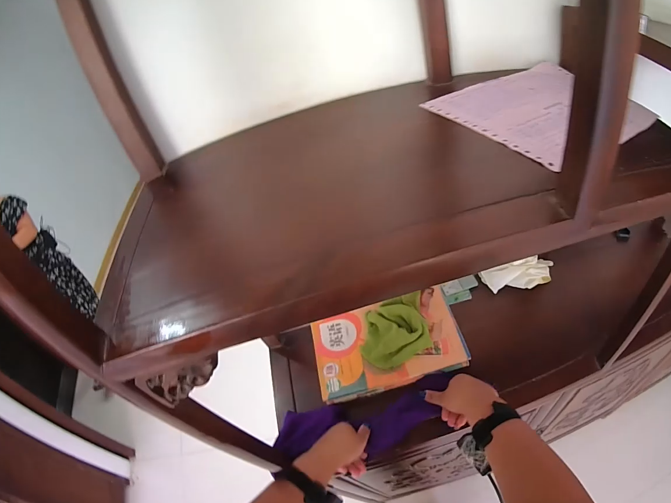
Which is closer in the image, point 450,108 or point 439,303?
point 450,108

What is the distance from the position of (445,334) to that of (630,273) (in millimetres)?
517

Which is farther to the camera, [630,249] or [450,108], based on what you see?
[630,249]

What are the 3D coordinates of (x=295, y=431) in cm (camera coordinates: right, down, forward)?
(-7.4, 29.3, 53.7)

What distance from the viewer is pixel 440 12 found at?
0.332 metres

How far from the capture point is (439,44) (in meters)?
0.356

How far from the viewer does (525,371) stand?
0.653m

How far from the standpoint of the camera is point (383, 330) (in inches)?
24.35

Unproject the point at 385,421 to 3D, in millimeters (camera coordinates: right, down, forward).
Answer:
(76, 276, 532)

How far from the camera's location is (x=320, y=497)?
1.285 feet

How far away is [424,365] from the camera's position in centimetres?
57.1

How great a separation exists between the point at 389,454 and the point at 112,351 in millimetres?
453

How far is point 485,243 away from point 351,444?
0.393m

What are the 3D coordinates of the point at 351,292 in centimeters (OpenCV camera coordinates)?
(0.9, 2.5, 21.5)

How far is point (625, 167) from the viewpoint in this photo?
226 millimetres

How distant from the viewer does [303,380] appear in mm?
637

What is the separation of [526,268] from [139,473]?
2.054 metres

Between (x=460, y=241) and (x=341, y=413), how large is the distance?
0.450 metres

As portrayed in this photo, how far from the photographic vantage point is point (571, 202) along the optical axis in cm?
19.4

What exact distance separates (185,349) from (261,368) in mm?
491
